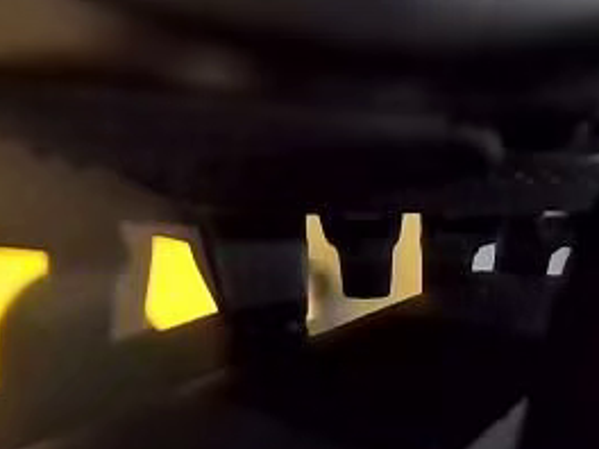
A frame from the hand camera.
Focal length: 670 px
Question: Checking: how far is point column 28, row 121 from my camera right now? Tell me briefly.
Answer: Approximately 2.9 inches.

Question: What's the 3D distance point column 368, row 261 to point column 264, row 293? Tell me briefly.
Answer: Straight line: 0.9 inches.

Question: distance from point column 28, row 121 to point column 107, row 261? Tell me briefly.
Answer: roughly 2.3 inches

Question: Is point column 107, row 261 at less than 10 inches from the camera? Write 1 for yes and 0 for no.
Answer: 1

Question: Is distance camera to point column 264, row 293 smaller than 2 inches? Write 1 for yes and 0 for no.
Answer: 0

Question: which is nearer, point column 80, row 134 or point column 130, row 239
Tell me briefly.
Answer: Point column 80, row 134 is closest.

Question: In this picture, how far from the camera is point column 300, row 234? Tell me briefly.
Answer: The camera is 5.1 inches from point column 300, row 234.

